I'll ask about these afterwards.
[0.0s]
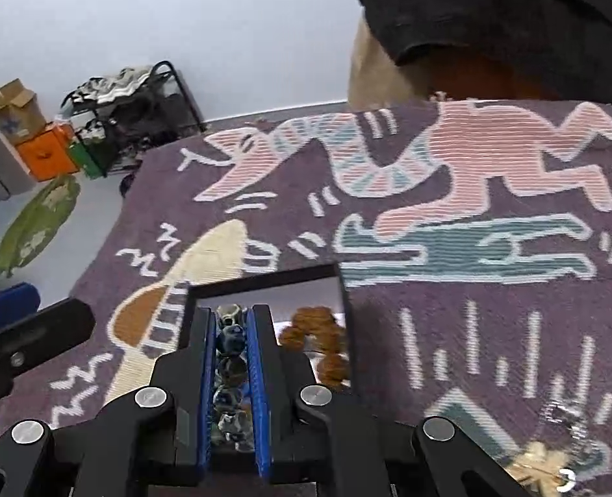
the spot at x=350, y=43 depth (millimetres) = 1511
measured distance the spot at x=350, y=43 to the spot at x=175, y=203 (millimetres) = 1393
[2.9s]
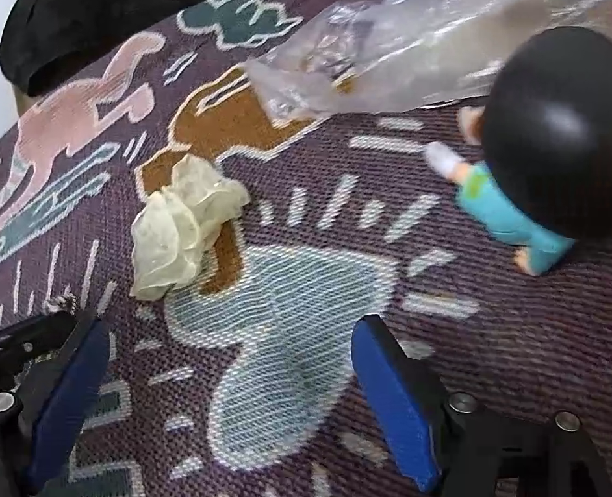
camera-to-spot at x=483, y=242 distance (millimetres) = 160
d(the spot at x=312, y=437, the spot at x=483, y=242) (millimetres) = 104
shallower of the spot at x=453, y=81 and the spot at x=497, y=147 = spot at x=497, y=147
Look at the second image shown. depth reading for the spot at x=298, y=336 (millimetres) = 167
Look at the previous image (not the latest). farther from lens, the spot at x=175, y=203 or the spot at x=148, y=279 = spot at x=175, y=203
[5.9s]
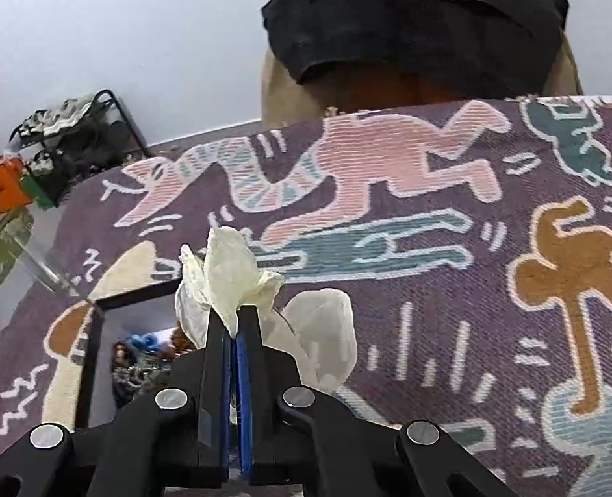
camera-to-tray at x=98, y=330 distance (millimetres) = 279
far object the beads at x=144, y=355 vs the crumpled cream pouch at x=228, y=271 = beads
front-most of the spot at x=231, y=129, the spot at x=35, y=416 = spot at x=35, y=416
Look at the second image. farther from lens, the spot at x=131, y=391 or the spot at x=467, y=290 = spot at x=131, y=391
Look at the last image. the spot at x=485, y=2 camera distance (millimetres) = 446
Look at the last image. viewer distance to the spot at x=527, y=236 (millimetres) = 305
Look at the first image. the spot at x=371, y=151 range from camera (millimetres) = 396
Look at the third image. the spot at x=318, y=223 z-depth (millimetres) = 374
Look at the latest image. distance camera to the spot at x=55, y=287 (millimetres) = 392
